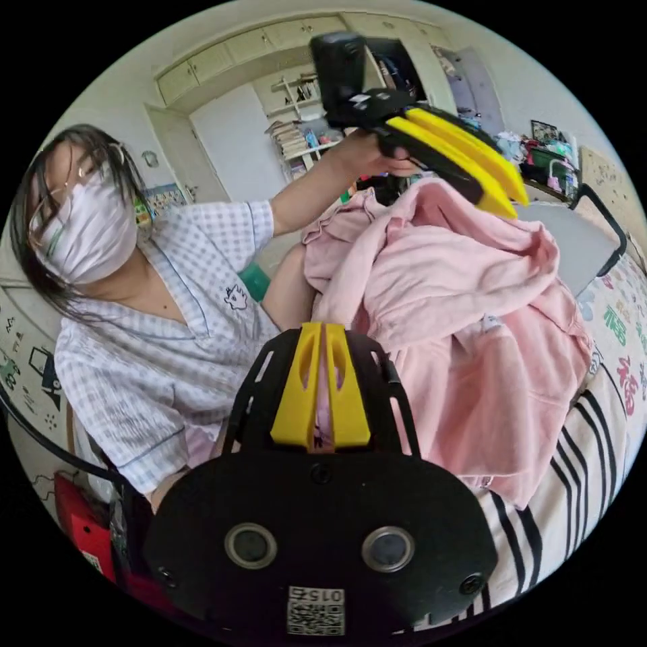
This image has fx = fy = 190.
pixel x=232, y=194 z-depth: 207.4 cm
